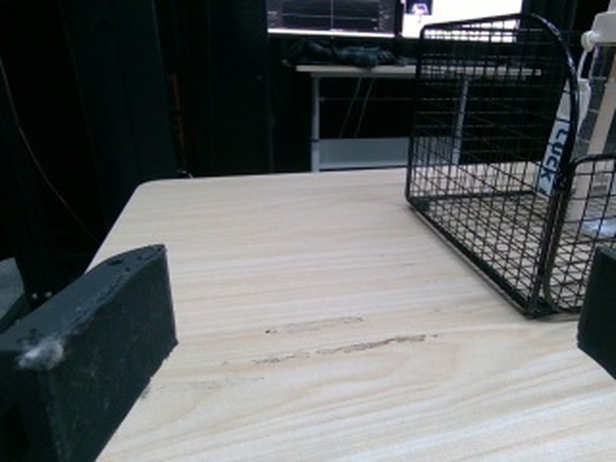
farther item, the basket at (509,193) vs the surface at (301,160)	The surface at (301,160).
the surface at (287,280) depth value	295 mm.
measured depth of the surface at (191,424)	184 mm.
viewer distance to the surface at (10,226)	1276 mm.
lens-to-surface at (230,52) distance	1588 mm.
nearer item, the surface at (507,249) vs the surface at (347,89)	The surface at (507,249).
